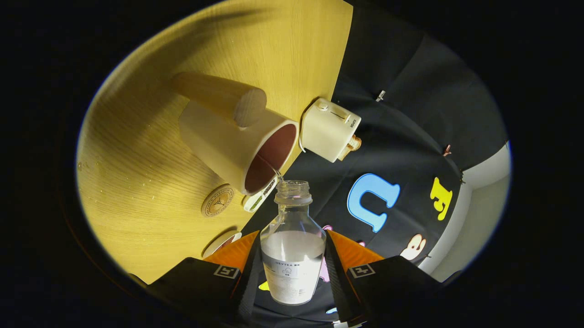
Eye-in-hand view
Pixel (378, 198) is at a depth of 71.1 cm.
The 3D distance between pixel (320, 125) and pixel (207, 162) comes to 35.5 cm.
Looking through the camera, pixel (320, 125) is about 40.2 cm away.
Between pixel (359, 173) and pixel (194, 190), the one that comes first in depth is pixel (194, 190).
